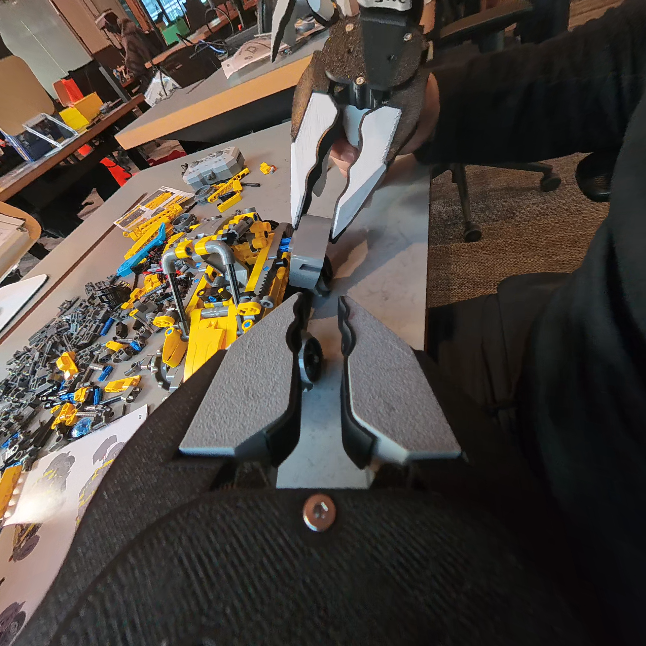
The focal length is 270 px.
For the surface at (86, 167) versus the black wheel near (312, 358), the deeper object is the surface at (86, 167).
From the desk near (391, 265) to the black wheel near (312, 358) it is 4.4 in.
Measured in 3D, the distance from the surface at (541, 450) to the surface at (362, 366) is 7.2 in.
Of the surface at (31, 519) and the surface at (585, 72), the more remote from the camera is the surface at (585, 72).
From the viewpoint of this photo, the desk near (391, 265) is 9.1 in away.
